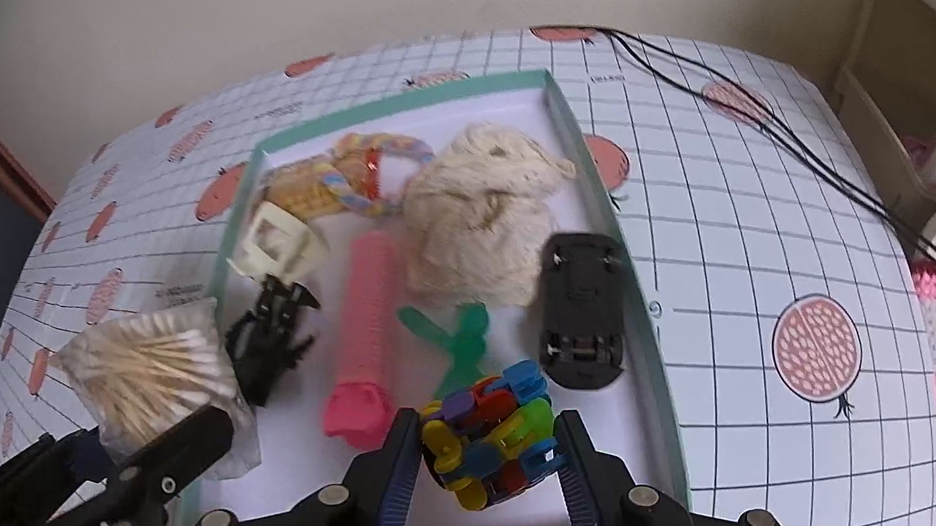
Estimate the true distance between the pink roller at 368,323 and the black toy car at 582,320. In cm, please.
9 cm

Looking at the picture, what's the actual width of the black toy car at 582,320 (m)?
0.04 m

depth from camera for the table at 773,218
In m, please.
0.20 m

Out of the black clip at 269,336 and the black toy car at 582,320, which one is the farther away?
the black clip

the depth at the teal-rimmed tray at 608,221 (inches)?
7 in

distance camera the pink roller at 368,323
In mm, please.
180 mm

